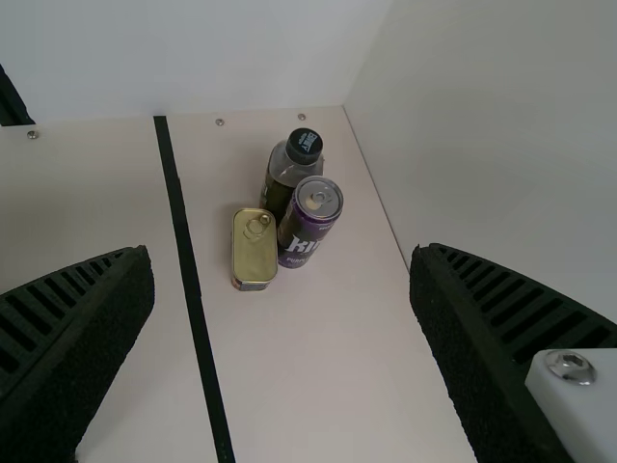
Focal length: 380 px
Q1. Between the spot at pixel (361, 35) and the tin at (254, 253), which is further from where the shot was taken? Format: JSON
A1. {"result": "spot at pixel (361, 35)"}

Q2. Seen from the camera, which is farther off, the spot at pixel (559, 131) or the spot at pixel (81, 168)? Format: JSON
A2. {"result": "spot at pixel (81, 168)"}

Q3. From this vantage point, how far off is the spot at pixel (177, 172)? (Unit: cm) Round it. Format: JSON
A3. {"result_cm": 55}

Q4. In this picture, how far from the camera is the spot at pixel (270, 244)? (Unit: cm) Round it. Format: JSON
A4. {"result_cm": 49}

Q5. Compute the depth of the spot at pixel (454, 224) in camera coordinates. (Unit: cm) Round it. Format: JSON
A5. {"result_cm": 48}

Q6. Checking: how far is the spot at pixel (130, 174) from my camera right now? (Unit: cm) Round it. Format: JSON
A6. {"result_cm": 53}

